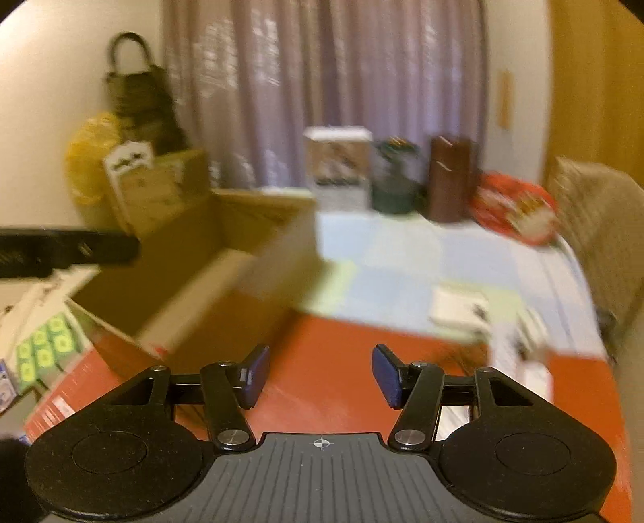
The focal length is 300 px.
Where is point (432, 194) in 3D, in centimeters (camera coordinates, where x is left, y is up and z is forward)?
(-24.2, 18.3, 60.6)

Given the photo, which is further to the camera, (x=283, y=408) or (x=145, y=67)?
(x=145, y=67)

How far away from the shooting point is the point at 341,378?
0.34 metres

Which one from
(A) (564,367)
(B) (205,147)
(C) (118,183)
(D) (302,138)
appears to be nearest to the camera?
(A) (564,367)

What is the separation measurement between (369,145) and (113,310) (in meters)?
0.55

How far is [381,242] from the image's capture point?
1.874 ft

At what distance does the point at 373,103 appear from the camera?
1.30 meters

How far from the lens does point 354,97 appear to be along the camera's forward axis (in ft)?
4.25

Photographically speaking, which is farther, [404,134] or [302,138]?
[302,138]

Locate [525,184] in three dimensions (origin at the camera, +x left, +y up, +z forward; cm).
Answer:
(-42.7, 19.6, 50.1)

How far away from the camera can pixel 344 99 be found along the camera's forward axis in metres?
1.30

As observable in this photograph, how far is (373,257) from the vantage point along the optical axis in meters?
0.53

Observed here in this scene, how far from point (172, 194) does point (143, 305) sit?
0.87 meters

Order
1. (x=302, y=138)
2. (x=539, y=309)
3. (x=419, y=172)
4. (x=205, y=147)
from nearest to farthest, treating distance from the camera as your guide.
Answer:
(x=539, y=309), (x=419, y=172), (x=302, y=138), (x=205, y=147)

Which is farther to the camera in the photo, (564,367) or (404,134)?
(404,134)

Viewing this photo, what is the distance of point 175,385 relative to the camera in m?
0.08

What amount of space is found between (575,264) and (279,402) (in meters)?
0.61

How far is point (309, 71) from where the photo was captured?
1229 mm

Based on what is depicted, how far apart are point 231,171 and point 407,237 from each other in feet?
5.05

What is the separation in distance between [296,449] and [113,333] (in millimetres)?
271

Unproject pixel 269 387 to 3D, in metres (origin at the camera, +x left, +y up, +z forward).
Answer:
(0.060, -0.126, 0.330)

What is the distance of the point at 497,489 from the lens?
0.121 ft

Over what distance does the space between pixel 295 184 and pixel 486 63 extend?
1261 millimetres
